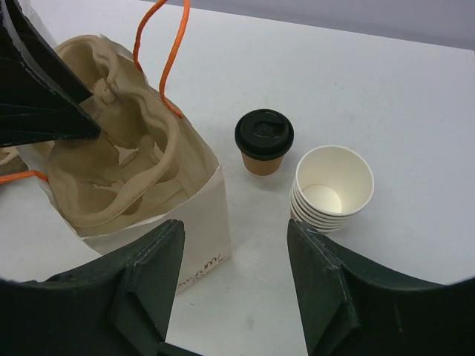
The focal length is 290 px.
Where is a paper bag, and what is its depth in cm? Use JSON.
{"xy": [149, 172], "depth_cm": 19.4}
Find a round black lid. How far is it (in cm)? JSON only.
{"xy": [264, 131], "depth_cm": 42.5}
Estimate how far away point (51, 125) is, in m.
0.210
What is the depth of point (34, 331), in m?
0.049
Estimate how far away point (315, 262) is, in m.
0.105
